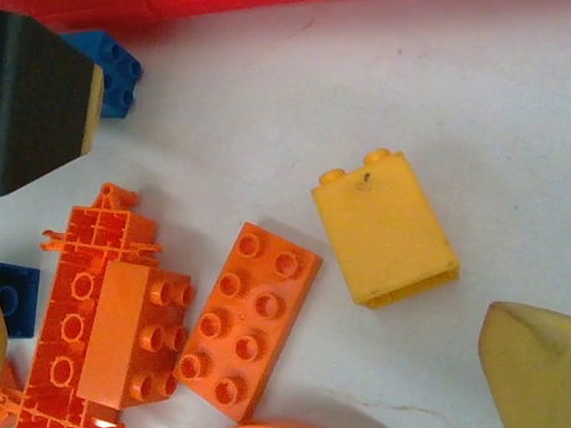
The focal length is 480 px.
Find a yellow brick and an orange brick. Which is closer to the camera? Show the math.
Yellow brick: pixel (392, 249), depth ≈ 14.1 cm
Orange brick: pixel (240, 335), depth ≈ 17.2 cm
Compare the depths: 14.1 < 17.2
Answer: yellow brick
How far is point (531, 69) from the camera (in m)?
0.172
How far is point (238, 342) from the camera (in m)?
0.169
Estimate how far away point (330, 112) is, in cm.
19.9
